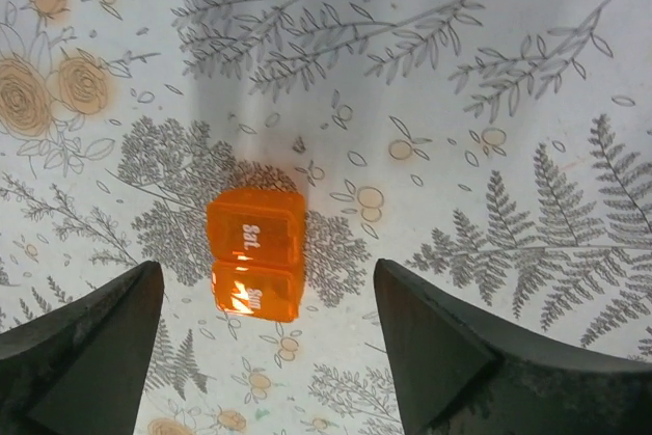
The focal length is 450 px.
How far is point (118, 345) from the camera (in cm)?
10.9
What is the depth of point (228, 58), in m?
0.18
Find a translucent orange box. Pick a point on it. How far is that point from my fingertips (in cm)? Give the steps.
Where the fingertips would meet: at (267, 271), depth ≈ 14.9 cm
Translucent orange box: at (254, 228), depth ≈ 18.7 cm
Ahead = object depth - fingertip depth = 18.7 - 14.9 = 3.8 cm
Right of the fingertips ≈ -0.5 cm
Down from the fingertips ≈ -1.3 cm
Distance = √(ahead² + right² + down²) = √(3.8² + (-0.5)² + (-1.3)²) = 4.0 cm
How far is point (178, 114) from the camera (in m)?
0.20
